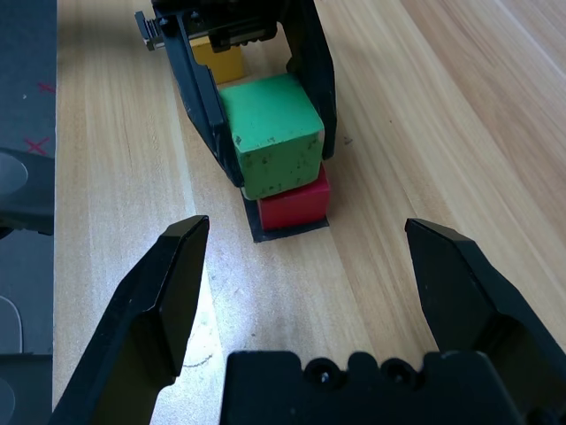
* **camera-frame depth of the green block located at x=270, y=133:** 16 cm
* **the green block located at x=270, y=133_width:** 4 cm
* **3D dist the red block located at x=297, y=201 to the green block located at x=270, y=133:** 5 cm
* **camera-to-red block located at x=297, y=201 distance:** 20 cm
